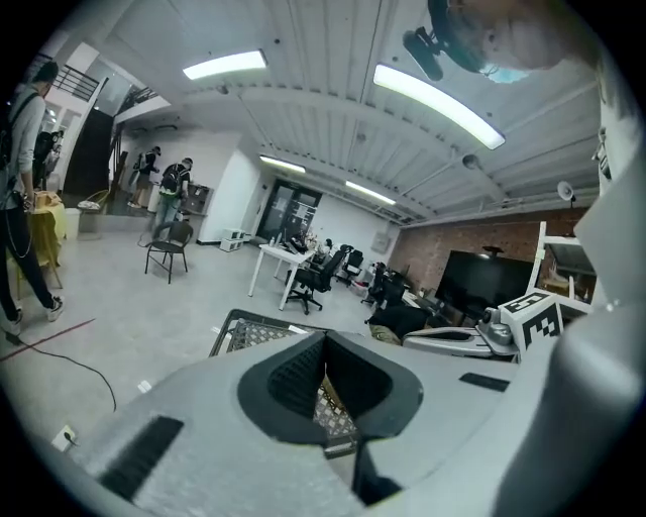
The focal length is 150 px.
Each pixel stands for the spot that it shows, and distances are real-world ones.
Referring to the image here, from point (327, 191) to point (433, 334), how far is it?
490.7cm

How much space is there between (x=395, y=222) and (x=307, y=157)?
11.088 feet

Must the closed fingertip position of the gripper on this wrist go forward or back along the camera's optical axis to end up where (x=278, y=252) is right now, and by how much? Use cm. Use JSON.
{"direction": "forward", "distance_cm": 187.7}

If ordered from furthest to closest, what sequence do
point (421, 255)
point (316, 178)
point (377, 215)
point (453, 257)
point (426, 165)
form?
point (377, 215) > point (316, 178) > point (421, 255) > point (426, 165) > point (453, 257)

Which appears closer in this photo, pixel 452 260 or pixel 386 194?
pixel 452 260

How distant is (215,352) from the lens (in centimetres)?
40.4

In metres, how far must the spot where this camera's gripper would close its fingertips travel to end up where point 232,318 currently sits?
0.695

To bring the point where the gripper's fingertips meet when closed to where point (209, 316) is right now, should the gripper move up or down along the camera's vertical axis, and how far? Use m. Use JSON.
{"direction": "down", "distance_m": 0.560}

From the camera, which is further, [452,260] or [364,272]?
[364,272]

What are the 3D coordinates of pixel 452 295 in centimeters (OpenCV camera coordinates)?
(162.9, 48.8, 152.0)

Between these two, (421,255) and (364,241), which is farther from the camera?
(364,241)

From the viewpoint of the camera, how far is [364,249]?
484.5cm

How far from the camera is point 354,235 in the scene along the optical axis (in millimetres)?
4833

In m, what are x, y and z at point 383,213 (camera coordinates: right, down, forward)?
(1.949, -1.361, 4.551)

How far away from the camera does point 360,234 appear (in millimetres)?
4819

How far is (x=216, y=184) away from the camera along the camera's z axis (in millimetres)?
2765

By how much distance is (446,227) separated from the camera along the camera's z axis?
2.725 metres

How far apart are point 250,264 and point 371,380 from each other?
11.852ft

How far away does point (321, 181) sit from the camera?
13.498 feet

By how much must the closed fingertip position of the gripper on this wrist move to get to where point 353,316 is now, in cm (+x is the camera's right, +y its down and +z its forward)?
(59.6, 108.6, 261.4)

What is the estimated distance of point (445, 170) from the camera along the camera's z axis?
5.516 ft

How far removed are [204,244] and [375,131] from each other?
13.378 ft

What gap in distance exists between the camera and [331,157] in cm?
300.4

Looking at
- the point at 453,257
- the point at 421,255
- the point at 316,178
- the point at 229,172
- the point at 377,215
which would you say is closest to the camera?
the point at 453,257

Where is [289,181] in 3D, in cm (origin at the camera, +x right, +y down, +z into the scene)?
(-110.0, -254.2, 478.3)

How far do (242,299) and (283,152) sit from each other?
3547mm

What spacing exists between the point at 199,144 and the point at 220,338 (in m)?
4.485
